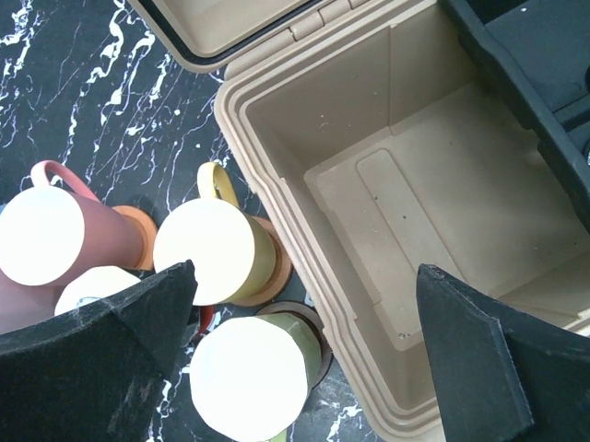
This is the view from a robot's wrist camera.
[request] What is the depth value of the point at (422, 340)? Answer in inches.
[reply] 14.0
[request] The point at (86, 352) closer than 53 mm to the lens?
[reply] No
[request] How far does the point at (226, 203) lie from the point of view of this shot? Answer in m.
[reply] 0.307
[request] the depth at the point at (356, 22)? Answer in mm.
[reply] 241
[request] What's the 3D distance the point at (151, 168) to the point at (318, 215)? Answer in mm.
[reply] 220
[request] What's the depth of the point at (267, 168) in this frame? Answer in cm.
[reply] 24.6
